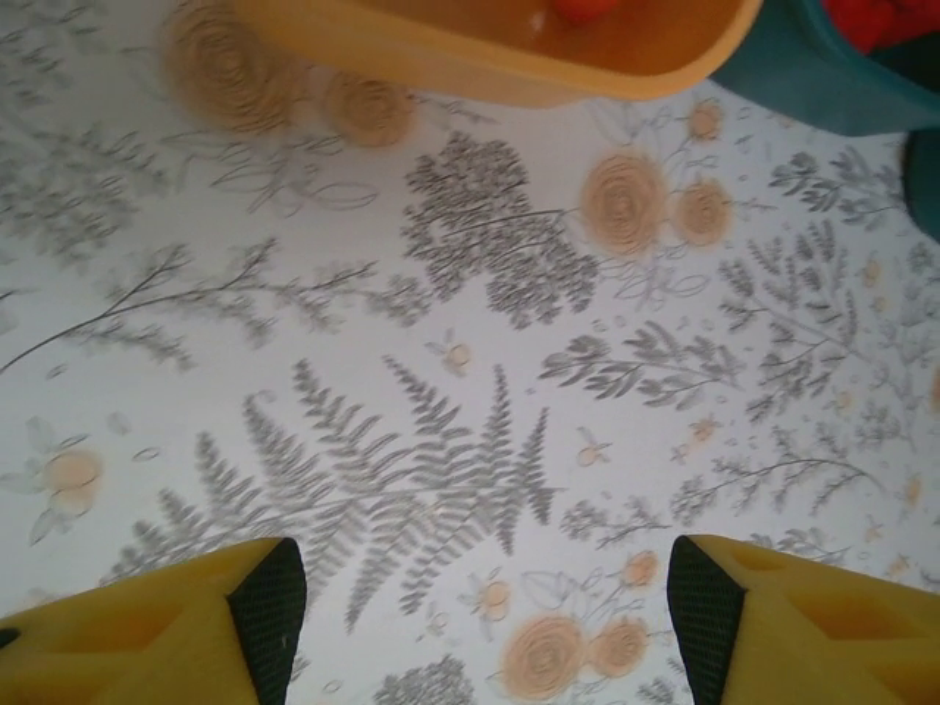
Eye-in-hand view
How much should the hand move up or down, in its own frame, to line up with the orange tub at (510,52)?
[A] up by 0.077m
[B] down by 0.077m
[A] up by 0.077m
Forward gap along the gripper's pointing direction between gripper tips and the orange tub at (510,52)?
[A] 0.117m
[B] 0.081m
[B] 0.081m
